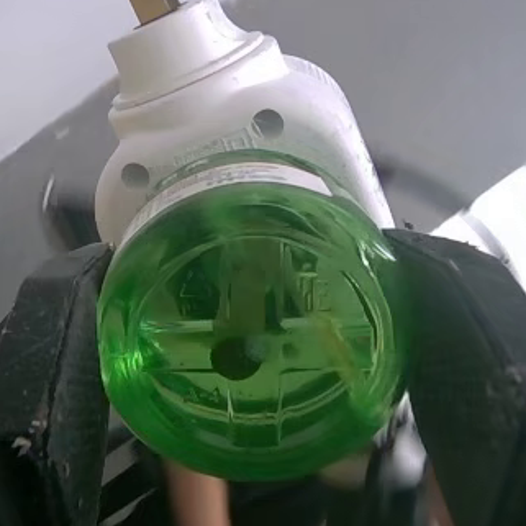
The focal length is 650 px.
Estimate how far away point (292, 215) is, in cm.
8.2
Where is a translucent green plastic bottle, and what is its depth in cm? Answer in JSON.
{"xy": [253, 303], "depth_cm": 8.5}
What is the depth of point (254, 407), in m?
0.09
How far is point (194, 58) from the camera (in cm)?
10.7
